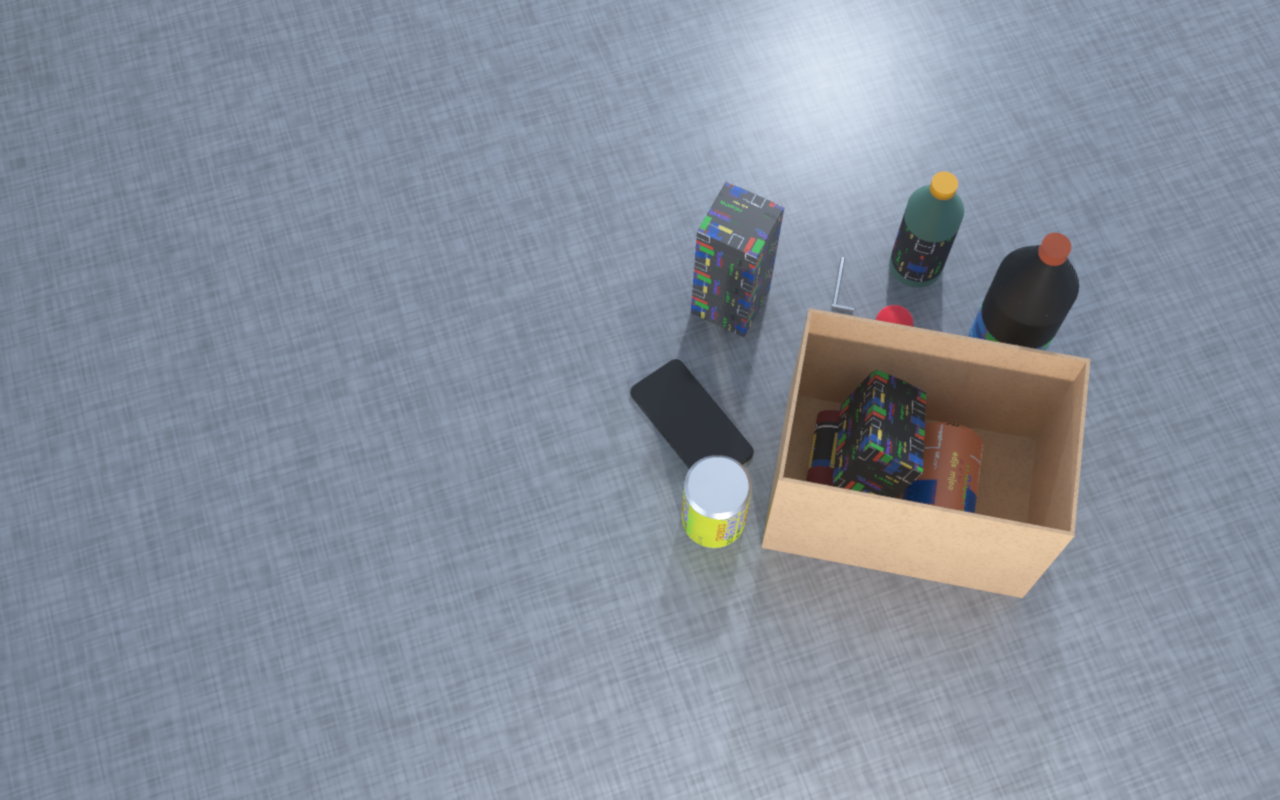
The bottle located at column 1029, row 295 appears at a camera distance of 159 cm.
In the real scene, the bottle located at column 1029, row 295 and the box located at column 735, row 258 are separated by 32 cm, point to point.
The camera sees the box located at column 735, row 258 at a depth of 169 cm.
